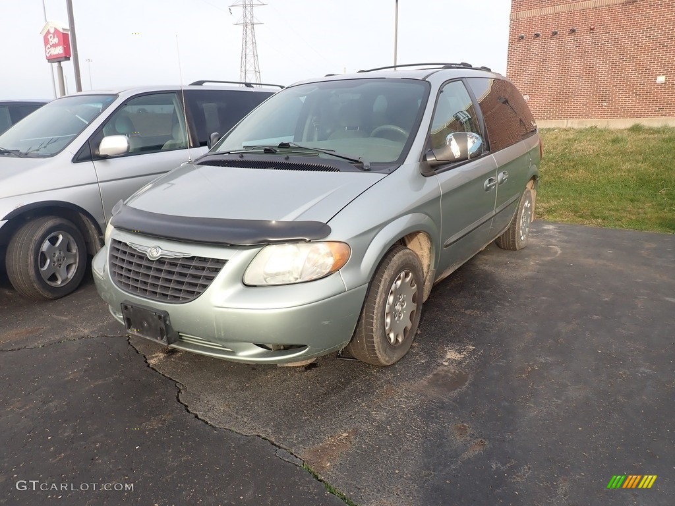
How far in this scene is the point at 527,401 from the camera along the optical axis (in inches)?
110

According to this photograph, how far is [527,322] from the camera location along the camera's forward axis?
3.83m

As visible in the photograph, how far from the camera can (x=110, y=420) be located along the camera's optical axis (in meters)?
2.64

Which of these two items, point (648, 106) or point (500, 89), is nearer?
point (500, 89)

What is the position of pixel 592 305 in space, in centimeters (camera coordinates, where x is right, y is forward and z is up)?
(212, 416, -44)

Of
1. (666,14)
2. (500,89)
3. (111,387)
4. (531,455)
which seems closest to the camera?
(531,455)

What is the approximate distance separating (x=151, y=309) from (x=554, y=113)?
18.7 m

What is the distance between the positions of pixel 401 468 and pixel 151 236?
5.80 ft

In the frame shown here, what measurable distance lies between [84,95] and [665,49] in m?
16.7

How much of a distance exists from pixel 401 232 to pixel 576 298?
2226mm

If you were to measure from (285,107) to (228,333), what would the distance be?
92.6 inches

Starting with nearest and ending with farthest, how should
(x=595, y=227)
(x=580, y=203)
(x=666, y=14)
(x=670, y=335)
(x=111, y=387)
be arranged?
(x=111, y=387)
(x=670, y=335)
(x=595, y=227)
(x=580, y=203)
(x=666, y=14)

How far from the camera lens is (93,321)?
3.92m

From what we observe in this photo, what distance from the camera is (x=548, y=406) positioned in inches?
108

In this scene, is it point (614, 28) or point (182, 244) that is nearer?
point (182, 244)

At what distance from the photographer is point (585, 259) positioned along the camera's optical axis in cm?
545

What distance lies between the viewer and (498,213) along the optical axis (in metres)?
4.51

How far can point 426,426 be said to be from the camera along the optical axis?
8.48 feet

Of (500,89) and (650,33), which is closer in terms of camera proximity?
(500,89)

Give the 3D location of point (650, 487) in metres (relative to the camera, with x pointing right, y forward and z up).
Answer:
(1.35, 2.16, -1.01)

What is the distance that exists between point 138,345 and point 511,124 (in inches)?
152

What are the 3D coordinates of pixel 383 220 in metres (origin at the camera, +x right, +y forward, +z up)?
(0.26, 2.82, 0.18)

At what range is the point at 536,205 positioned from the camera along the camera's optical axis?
8.45 m
